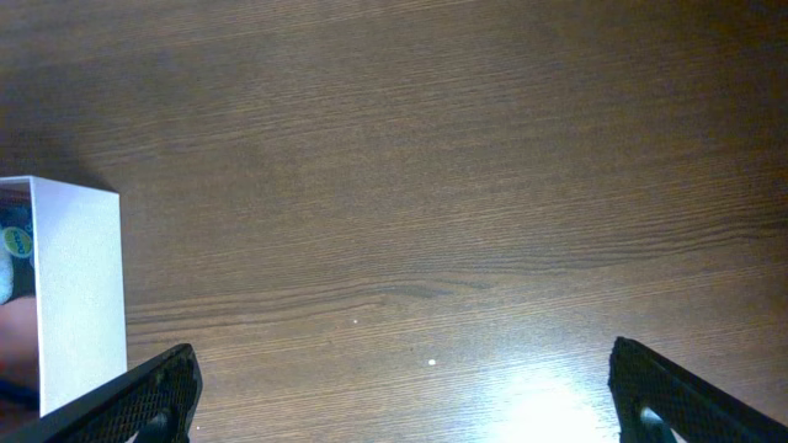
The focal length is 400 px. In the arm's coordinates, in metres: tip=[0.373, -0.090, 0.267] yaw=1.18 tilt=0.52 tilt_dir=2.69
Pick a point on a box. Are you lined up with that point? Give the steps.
Box: pixel (78, 260)
Spot straight below the gripper: (381, 284)
Gap right in the image ≈ -0.237 m
Gap up in the image ≈ 0.021 m
Image right, in the arm's axes = (cos(yaw), sin(yaw)) = (cos(1.18), sin(1.18)) = (0.381, 0.925)
Image up, in the arm's axes = (-sin(yaw), cos(yaw)) = (-0.925, 0.381)
Move = gap right × image right + gap up × image up = -0.237 × (0.381, 0.925) + 0.021 × (-0.925, 0.381) = (-0.110, -0.211) m
Goal = tip + move = (0.373, -0.090) + (-0.110, -0.211) = (0.263, -0.301) m
Distance to move = √((-0.110)² + (-0.211)²) = 0.238 m
Lined up (within 0.02 m)? 0.238 ≥ 0.02, so no
